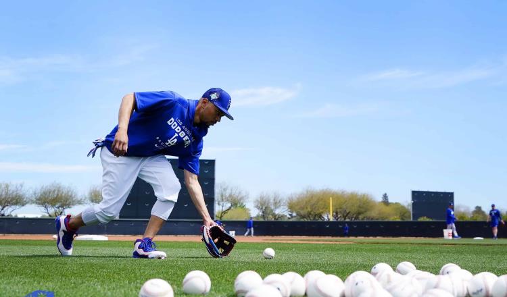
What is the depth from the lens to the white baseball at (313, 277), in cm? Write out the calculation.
Opposite edges: (306, 287), (325, 273)
Physical size parallel to the image plane ~ 14.7 cm
Apparent size = sqrt((325 - 306)**2 + (287 - 273)**2) = 24 px
Focal length ~ 550 px
Distance from the camera = focal length * physical size / apparent size = 550 * 14.7 / 24 = 336.9 cm
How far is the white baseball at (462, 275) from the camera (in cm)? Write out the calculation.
Opposite edges: (452, 272), (470, 279)
Physical size parallel to the image plane ~ 13.2 cm
Apparent size = sqrt((470 - 452)**2 + (279 - 272)**2) = 19 px
Distance from the camera = focal length * physical size / apparent size = 550 * 13.2 / 19 = 382.1 cm
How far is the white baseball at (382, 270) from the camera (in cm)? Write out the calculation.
Opposite edges: (370, 273), (392, 268)
Physical size parallel to the image plane ~ 15.7 cm
Apparent size = sqrt((392 - 370)**2 + (273 - 268)**2) = 23 px
Distance from the camera = focal length * physical size / apparent size = 550 * 15.7 / 23 = 375.4 cm
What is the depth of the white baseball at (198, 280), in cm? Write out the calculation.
Opposite edges: (182, 282), (211, 282)
Physical size parallel to the image plane ~ 17.6 cm
Apparent size = 211 - 182 = 29 px
Distance from the camera = focal length * physical size / apparent size = 550 * 17.6 / 29 = 333.8 cm
